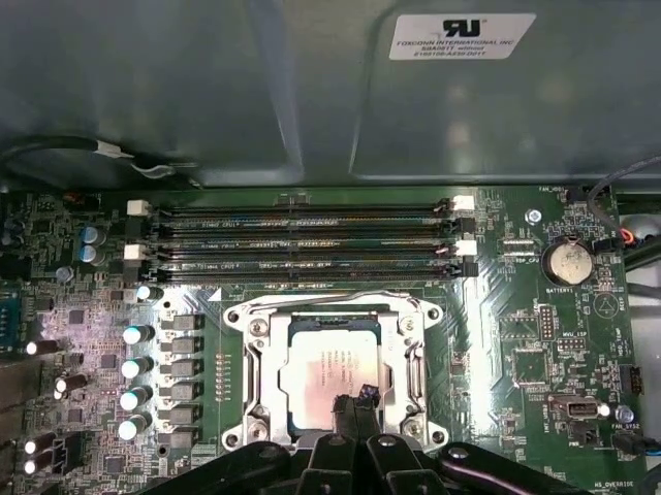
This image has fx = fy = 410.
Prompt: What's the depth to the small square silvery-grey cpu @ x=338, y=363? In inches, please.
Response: 7.3 in

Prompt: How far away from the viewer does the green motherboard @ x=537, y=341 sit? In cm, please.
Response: 19.5 cm

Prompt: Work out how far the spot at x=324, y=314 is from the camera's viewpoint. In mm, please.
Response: 190 mm

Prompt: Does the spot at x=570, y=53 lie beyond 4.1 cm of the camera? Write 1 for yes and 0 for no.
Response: 1

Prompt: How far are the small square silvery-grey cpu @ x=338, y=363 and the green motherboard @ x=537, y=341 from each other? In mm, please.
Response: 97 mm

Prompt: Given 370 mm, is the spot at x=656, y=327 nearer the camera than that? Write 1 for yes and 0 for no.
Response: 1

